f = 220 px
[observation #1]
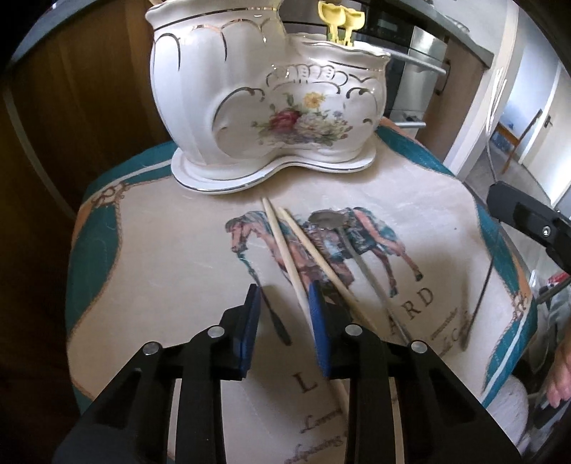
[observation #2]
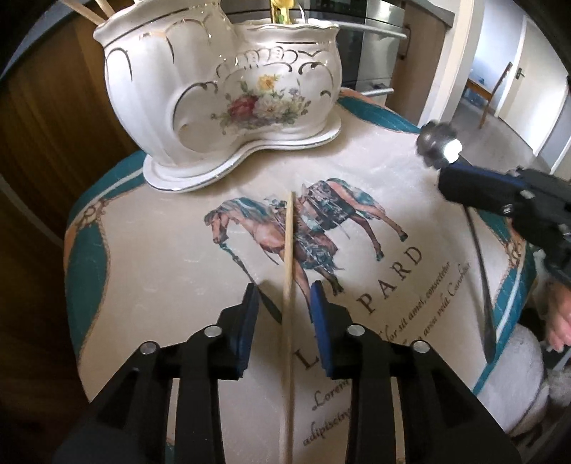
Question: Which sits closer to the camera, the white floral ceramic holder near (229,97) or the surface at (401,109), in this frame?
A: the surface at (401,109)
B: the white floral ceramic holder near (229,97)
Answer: B

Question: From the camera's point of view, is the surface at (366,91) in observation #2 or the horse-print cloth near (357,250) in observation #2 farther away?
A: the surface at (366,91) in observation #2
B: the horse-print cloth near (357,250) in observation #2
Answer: A

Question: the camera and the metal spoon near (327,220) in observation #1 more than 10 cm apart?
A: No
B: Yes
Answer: B

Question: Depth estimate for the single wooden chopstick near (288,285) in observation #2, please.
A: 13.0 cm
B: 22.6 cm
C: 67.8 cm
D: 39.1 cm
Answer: A

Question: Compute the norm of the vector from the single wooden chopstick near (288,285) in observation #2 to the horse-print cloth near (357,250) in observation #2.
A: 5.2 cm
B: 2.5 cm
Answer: A

